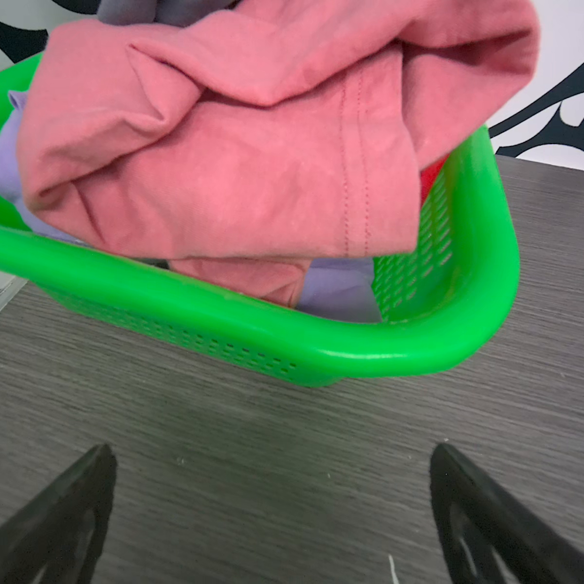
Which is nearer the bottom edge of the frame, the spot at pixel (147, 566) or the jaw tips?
the spot at pixel (147, 566)
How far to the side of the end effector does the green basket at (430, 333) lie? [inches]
1.9 in right
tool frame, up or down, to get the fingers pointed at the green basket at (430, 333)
up
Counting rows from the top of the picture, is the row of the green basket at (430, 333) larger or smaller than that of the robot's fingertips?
smaller
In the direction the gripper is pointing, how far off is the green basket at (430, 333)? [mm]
18 mm
